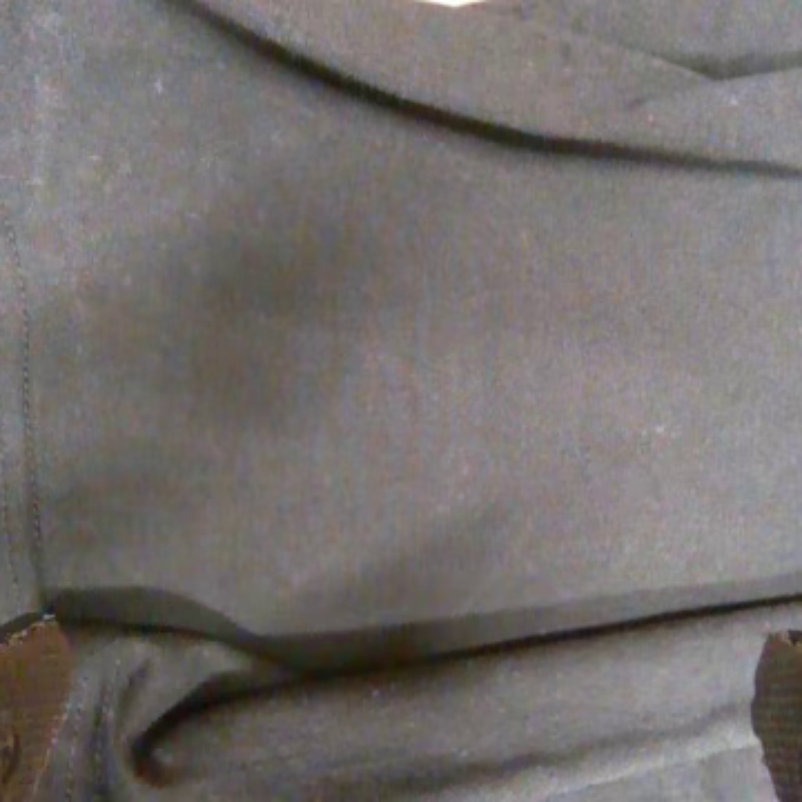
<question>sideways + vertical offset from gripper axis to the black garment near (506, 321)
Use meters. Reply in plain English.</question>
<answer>0.023 meters to the right and 0.010 meters up.</answer>
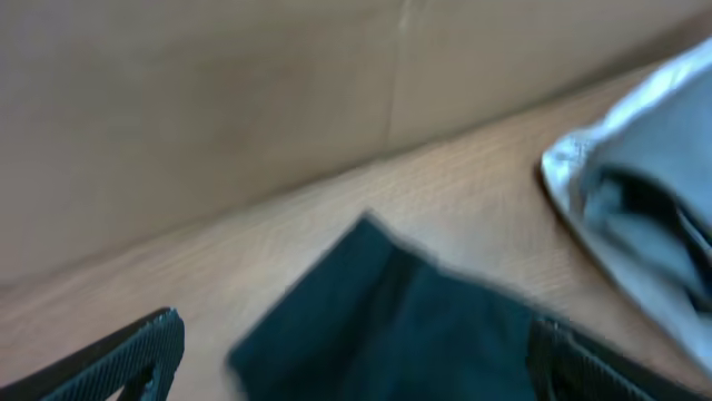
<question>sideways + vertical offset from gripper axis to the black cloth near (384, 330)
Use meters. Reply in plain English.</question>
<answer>0.021 meters to the right and 0.134 meters down.</answer>
